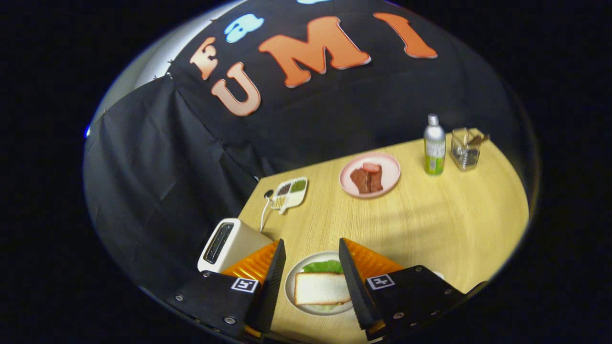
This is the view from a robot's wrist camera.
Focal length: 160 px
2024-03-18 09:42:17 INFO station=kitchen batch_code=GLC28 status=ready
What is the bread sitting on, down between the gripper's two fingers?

A round plate

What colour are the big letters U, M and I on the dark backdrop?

The big letters are orange.

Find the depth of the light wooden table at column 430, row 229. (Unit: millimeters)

roughly 262 millimeters

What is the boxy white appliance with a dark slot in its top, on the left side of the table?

A toaster

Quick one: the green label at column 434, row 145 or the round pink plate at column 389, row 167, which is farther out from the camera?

the round pink plate

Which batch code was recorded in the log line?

The batch code recorded is GLC28.

